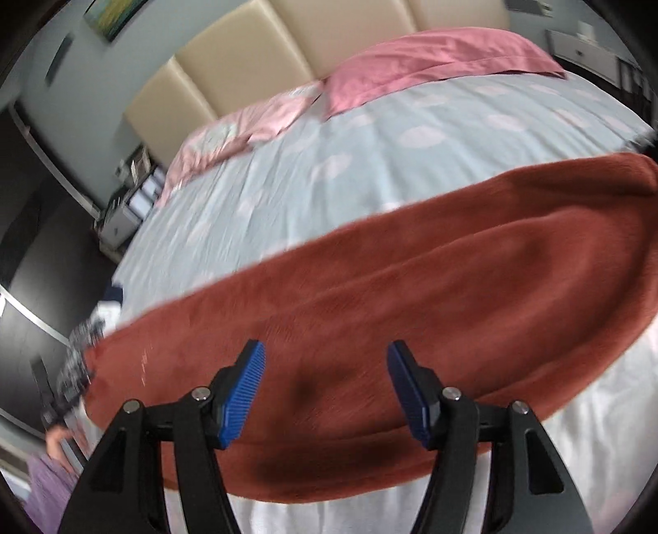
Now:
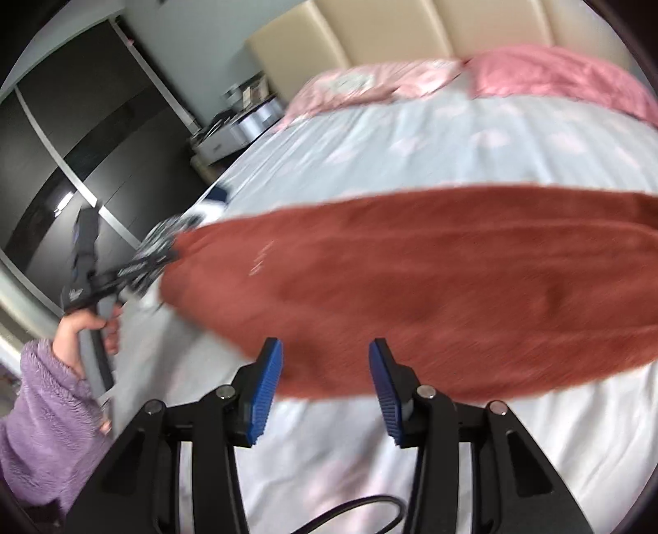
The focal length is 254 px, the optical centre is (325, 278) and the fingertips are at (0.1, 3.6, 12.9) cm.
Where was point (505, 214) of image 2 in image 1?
[320, 274]
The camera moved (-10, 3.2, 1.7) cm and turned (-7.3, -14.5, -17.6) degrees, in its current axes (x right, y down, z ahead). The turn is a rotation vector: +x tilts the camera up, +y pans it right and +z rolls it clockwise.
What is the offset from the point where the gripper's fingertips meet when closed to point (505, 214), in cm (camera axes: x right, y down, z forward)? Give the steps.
In image 1: (320, 274)
Lens distortion: too large to triangulate
Depth by eye ≈ 17.9 cm
Right of the camera ≈ 15.9 cm
Down from the camera ≈ -5.6 cm
From the fingertips = (right, down, depth) − fingertips = (15.9, -5.6, 17.9) − (0.1, 3.6, 12.9) = (15.8, -9.2, 5.0) cm
Between the fingers? no
